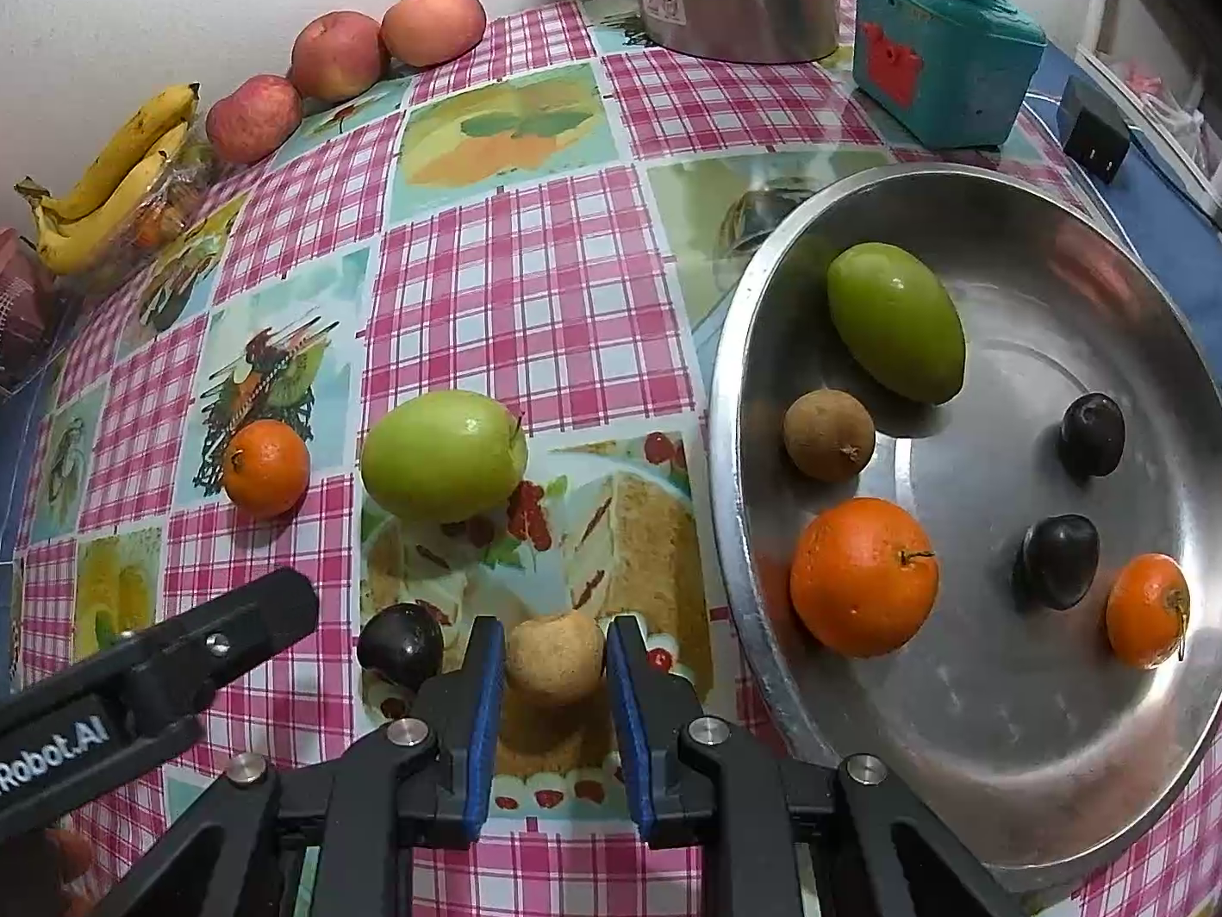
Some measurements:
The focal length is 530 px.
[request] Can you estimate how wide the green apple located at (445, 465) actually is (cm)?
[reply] 4.9cm
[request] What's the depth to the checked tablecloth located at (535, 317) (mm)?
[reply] 185mm
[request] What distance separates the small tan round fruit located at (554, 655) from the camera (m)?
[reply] 0.120m
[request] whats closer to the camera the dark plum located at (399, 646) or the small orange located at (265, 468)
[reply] the dark plum
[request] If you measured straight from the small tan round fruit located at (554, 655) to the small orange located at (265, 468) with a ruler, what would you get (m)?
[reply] 0.124m
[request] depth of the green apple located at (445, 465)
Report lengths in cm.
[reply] 13.9cm
